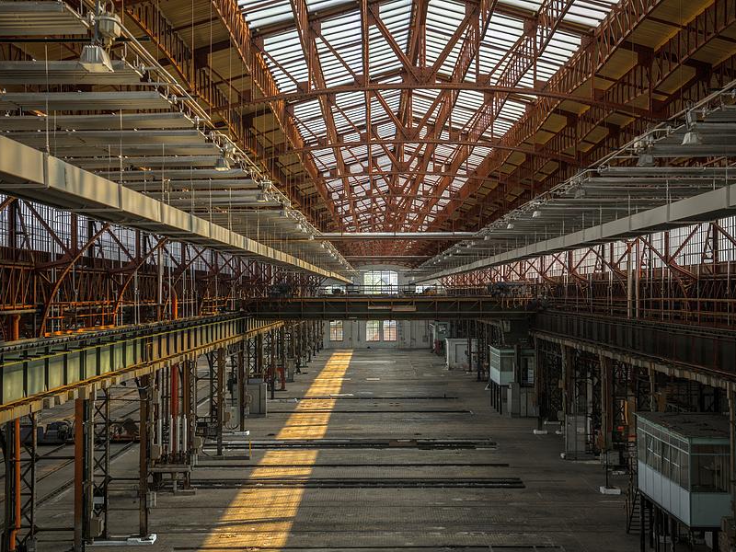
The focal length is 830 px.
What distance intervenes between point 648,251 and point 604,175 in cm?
1993

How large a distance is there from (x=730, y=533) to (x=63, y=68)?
48.9 feet

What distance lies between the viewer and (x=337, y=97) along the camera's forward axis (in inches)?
1398

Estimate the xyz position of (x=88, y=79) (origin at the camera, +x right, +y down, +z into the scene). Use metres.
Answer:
(-4.39, -3.09, 13.02)

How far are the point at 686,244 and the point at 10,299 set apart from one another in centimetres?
2647

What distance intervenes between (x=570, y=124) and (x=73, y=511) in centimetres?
2402

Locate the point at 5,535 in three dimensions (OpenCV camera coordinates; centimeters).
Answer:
(-786, 563, 1795)

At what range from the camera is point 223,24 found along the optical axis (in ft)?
76.1

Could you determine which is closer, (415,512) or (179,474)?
(415,512)

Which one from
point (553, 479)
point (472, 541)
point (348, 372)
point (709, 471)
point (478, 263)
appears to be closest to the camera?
point (709, 471)

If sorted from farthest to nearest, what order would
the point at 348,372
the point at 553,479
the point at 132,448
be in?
the point at 348,372 → the point at 132,448 → the point at 553,479

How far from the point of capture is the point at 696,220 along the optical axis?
56.3ft

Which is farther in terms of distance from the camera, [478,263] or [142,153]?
[478,263]

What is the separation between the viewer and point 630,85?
27.1 metres

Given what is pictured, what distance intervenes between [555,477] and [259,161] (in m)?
18.1

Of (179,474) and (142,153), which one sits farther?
(179,474)

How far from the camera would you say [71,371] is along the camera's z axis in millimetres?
16733

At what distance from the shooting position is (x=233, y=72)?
2747 cm

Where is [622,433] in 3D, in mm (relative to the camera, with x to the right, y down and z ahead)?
(9084, 5634, 29395)

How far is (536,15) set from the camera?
2585 cm

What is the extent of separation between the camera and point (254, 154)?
113 ft

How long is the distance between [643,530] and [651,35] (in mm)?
13850

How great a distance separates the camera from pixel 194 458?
30.4 meters
